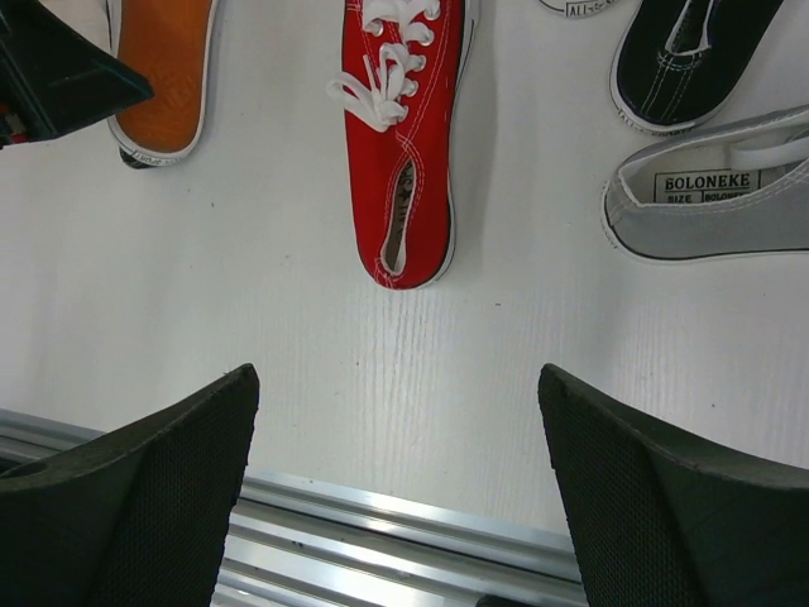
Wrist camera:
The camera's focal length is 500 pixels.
> Trimming a strip off just one side edge, which side, left or right, would you crop to cut out the grey sneaker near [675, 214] but keep the red shoe near [406, 47]?
right
> In a Ken Burns effect going from the grey sneaker to the red shoe near [406, 47], does the view drift left or right?
left
